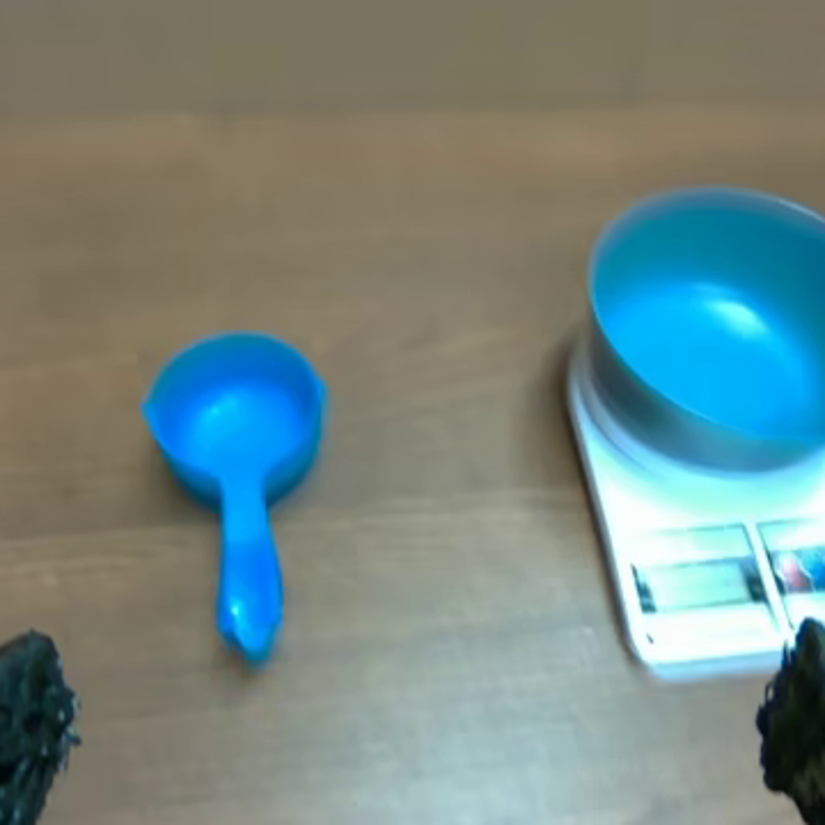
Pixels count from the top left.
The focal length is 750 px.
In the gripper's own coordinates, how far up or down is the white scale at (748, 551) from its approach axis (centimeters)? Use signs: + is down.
16.2
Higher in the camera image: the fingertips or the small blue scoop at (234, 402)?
the small blue scoop at (234, 402)
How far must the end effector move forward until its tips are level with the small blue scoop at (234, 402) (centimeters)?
31.8
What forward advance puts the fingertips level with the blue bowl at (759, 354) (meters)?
0.336
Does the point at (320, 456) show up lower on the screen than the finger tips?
no
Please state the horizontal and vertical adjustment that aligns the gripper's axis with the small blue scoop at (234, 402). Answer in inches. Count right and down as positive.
(-4.5, 4.4)
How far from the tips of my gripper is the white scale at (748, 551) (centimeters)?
33.7
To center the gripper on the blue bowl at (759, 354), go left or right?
right
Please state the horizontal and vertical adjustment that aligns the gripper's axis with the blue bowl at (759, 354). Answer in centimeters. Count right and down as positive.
(19.1, 8.8)
